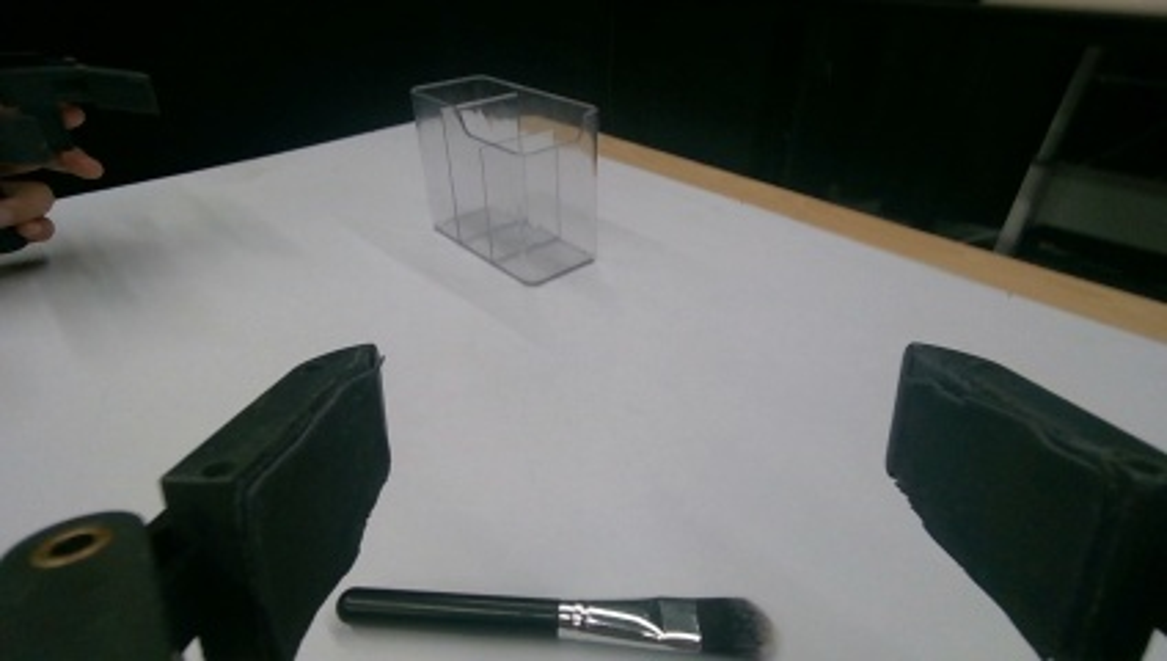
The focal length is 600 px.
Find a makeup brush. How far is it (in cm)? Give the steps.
Location: (719, 626)
Edge pixels: (339, 616), (768, 628)
Size in the image = √((768 − 339)² + (628 − 616)²) = 429 px
Actual size ≈ 14.0 cm
Depth = focal length × actual size / size in the image = 600 × 14.0 / 429 = 19.6 cm
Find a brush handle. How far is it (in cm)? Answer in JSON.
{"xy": [521, 615], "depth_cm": 19.4}
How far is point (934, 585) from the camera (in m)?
0.213
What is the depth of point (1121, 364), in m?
0.319
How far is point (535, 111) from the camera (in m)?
0.398
